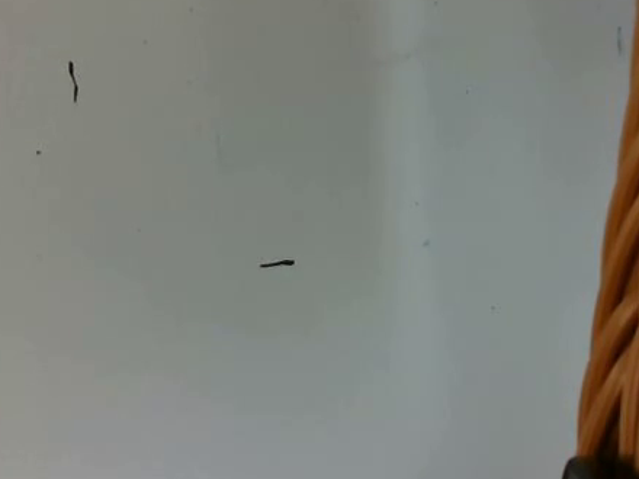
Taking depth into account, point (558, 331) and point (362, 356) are 4 inches apart.
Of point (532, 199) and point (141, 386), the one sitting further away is point (532, 199).
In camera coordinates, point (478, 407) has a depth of 16 inches.
